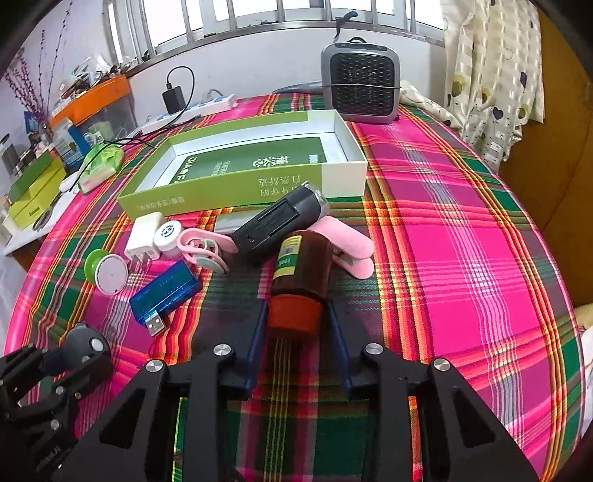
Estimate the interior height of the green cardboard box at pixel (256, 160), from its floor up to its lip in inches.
1.3 in.
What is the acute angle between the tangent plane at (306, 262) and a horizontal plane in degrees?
15 deg.
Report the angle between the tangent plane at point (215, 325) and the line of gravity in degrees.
90 deg.
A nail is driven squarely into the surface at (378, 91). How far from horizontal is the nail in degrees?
4 deg.
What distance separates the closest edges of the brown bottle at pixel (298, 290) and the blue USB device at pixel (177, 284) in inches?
2.1 in.
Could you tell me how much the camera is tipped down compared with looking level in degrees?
49 deg.
